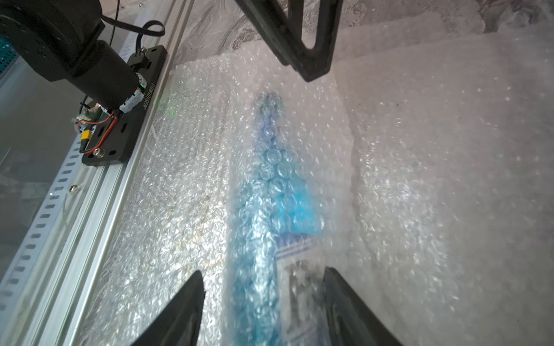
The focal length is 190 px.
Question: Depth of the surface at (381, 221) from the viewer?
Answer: 13.4 centimeters or so.

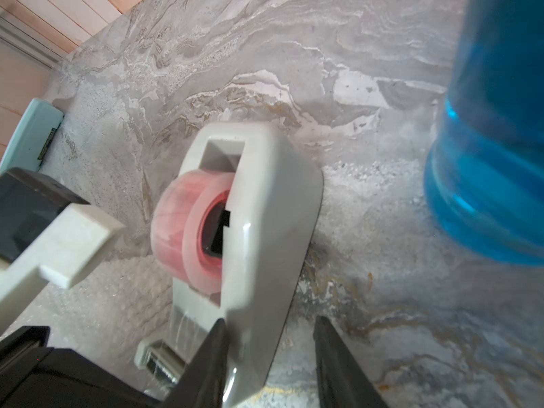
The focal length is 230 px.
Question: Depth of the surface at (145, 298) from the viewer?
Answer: 17.6 centimeters or so.

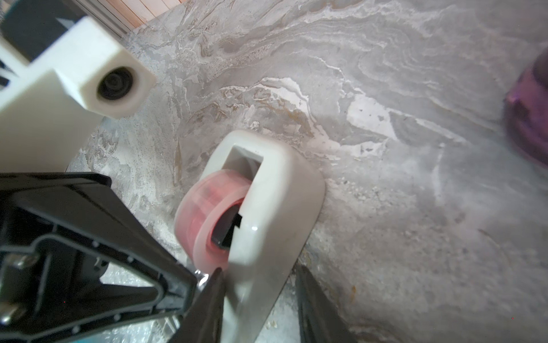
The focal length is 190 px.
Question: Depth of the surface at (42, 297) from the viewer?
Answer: 7.8 centimeters or so.

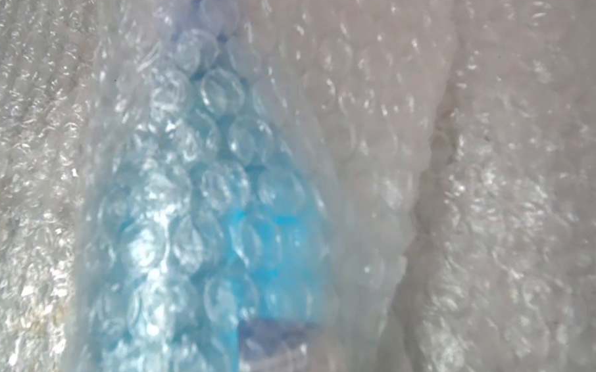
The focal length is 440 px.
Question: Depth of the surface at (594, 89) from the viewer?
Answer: 14.1 centimeters or so.

